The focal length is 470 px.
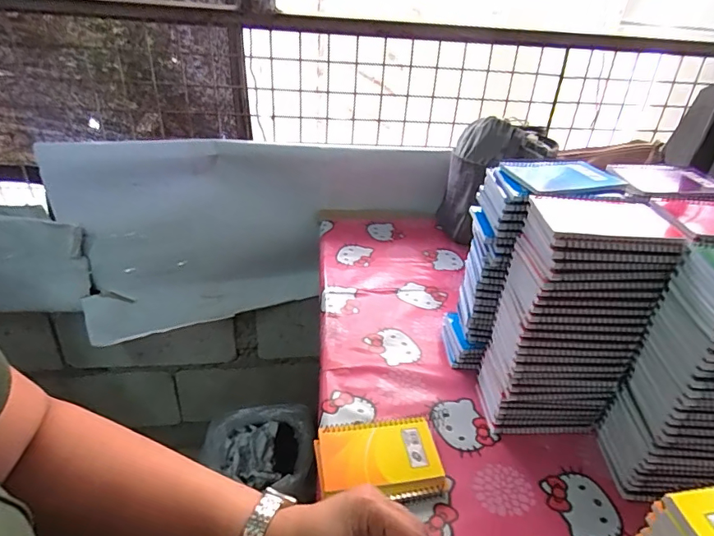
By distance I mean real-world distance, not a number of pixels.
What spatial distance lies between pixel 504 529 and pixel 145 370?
3.195 ft

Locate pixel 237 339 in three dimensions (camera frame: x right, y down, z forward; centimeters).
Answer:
(-29.8, 17.9, 117.4)

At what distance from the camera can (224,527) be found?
0.347 metres

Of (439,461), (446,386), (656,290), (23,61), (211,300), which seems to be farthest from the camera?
(211,300)

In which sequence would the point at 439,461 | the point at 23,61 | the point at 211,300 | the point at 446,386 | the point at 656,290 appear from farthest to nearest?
the point at 211,300 > the point at 23,61 > the point at 446,386 > the point at 439,461 > the point at 656,290

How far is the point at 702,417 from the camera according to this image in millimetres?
442

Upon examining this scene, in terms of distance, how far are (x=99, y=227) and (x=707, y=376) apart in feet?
3.468

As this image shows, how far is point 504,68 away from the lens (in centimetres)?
96.9

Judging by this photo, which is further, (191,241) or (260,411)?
(260,411)

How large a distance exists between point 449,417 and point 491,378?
7.4 centimetres

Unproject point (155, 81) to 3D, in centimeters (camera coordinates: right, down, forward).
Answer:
(-39.3, -36.4, 93.0)

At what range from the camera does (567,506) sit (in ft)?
1.653

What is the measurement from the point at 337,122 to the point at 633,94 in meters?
0.665

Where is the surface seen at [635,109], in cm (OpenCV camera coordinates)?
(63.3, -35.9, 104.3)

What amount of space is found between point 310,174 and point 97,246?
0.474 meters

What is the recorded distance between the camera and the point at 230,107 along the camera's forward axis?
1.004 metres

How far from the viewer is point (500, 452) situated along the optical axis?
0.560m

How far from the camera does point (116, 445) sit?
14.43 inches

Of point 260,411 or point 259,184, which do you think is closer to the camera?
point 259,184

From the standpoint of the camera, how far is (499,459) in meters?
0.551

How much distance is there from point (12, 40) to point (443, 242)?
34.26 inches

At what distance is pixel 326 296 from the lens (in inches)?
31.49

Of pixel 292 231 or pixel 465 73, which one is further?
pixel 292 231
